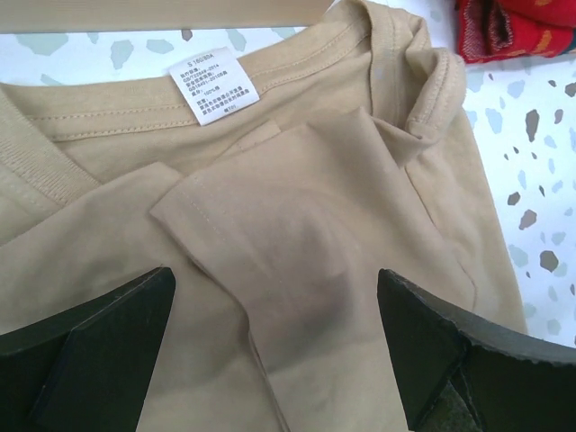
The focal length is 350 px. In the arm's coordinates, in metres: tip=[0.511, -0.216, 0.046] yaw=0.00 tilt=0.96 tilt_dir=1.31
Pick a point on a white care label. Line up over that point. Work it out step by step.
White care label: at (212, 81)
Spot straight below the gripper: (261, 273)
Error right in the image ≈ -0.025 m
Error up in the image ≈ 0.089 m
Image right, in the arm's axes = (cos(yaw), sin(yaw)) = (cos(0.00), sin(0.00)) = (1.000, 0.000)
Image up, in the arm's axes = (-sin(yaw), cos(yaw)) = (0.000, 1.000)
Move = error right × image right + error up × image up = -0.025 × (1.000, 0.000) + 0.089 × (0.000, 1.000) = (-0.025, 0.089) m
Target = tip + move = (0.511, -0.216) + (-0.025, 0.089) = (0.486, -0.127) m
Length of the move = √((-0.025)² + 0.089²) = 0.092 m
Lined up before the move (within 0.02 m)? 0.092 ≥ 0.02, so no
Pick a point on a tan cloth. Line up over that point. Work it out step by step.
Tan cloth: at (345, 177)
Spot straight below the gripper: (261, 273)
Error right in the image ≈ 0.043 m
Error up in the image ≈ 0.048 m
Image right, in the arm's axes = (cos(yaw), sin(yaw)) = (cos(0.00), sin(0.00)) = (1.000, 0.000)
Image up, in the arm's axes = (-sin(yaw), cos(yaw)) = (0.000, 1.000)
Move = error right × image right + error up × image up = 0.043 × (1.000, 0.000) + 0.048 × (0.000, 1.000) = (0.043, 0.048) m
Target = tip + move = (0.511, -0.216) + (0.043, 0.048) = (0.554, -0.168) m
Length of the move = √(0.043² + 0.048²) = 0.064 m
Lined up before the move (within 0.02 m)? 0.064 ≥ 0.02, so no
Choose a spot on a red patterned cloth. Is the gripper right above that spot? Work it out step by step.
Red patterned cloth: at (497, 31)
Spot straight below the gripper: (261, 273)
Error right in the image ≈ 0.141 m
Error up in the image ≈ 0.142 m
Image right, in the arm's axes = (cos(yaw), sin(yaw)) = (cos(0.00), sin(0.00)) = (1.000, 0.000)
Image up, in the arm's axes = (-sin(yaw), cos(yaw)) = (0.000, 1.000)
Move = error right × image right + error up × image up = 0.141 × (1.000, 0.000) + 0.142 × (0.000, 1.000) = (0.141, 0.142) m
Target = tip + move = (0.511, -0.216) + (0.141, 0.142) = (0.652, -0.074) m
Length of the move = √(0.141² + 0.142²) = 0.200 m
Lined up (within 0.02 m)? 0.200 ≥ 0.02, so no
